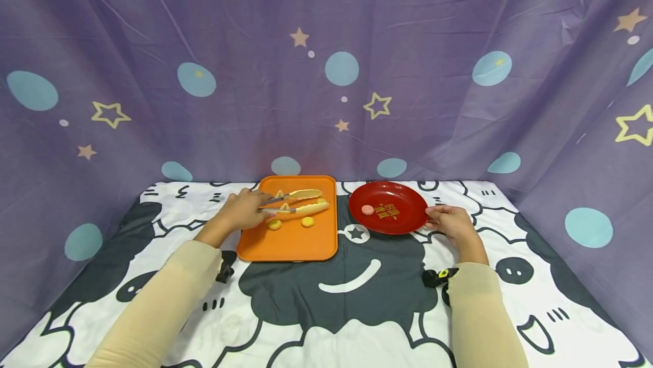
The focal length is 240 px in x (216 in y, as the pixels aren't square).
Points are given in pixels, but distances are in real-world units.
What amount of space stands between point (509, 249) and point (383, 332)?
1.169 ft

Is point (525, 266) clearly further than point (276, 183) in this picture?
No

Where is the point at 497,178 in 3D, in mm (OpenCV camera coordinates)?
(487, -19, 721)

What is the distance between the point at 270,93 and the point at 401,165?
0.407 metres

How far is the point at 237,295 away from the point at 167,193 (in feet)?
1.361

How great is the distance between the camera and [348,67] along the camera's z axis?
0.507 m

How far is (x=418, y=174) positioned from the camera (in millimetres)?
742

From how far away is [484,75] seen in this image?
0.527 metres

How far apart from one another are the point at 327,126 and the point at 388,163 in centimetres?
21.2

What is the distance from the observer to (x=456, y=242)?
0.499m

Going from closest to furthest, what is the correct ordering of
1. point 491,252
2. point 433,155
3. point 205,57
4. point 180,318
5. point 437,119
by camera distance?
point 180,318
point 205,57
point 491,252
point 437,119
point 433,155

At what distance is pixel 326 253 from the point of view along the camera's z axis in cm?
52.5

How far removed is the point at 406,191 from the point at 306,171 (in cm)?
28.9

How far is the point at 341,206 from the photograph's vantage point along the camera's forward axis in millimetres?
641

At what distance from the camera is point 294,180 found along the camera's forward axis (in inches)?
27.98

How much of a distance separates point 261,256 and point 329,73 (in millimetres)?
458

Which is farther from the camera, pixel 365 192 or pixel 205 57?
pixel 365 192

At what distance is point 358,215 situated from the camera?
0.618 metres

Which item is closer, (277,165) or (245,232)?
(245,232)

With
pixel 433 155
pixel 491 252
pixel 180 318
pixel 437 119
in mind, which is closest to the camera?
pixel 180 318

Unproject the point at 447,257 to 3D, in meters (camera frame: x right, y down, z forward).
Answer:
(0.244, 0.173, 0.517)

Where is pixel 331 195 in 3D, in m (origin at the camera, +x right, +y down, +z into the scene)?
(-0.004, 0.035, 0.669)

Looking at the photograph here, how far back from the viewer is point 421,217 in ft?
1.952
